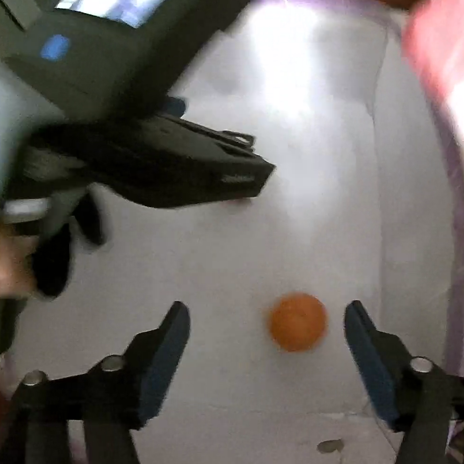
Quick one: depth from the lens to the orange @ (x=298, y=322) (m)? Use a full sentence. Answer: Relative to the camera, the orange @ (x=298, y=322) sits at a depth of 0.217 m.
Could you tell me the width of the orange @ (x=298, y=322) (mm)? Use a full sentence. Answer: To fit around the orange @ (x=298, y=322), the fingers should spread 48 mm.
